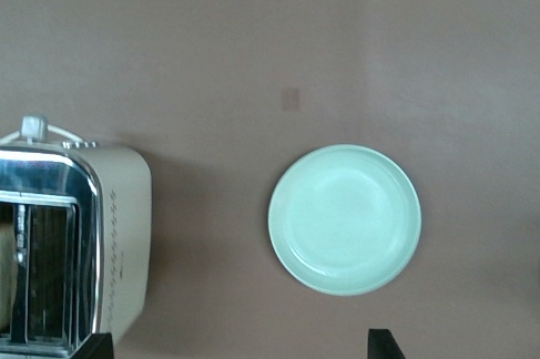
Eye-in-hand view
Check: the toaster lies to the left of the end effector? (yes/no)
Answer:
Yes.
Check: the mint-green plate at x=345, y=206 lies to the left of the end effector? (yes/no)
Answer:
No.
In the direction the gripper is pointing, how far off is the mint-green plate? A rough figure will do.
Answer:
41 cm in the pointing direction.
